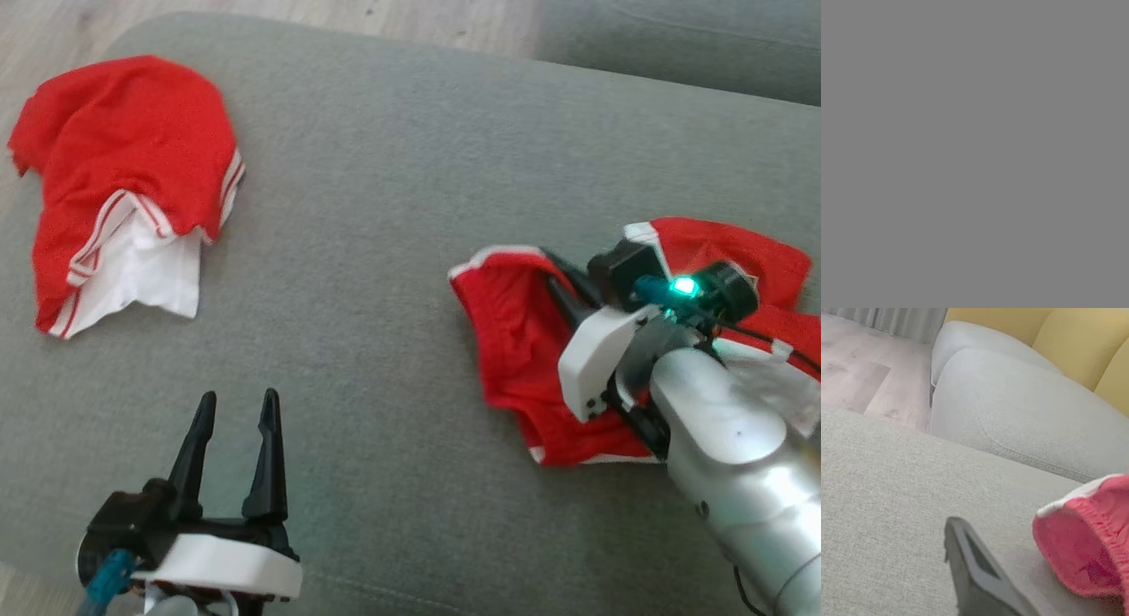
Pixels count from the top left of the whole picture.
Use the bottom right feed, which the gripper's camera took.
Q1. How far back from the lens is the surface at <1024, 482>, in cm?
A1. 42.5

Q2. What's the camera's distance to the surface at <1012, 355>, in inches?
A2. 65.0

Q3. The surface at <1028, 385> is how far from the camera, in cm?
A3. 109.1

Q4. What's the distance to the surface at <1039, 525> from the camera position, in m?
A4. 0.269

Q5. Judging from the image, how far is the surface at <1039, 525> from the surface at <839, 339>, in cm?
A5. 265.9

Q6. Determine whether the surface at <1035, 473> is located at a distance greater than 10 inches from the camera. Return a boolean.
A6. True

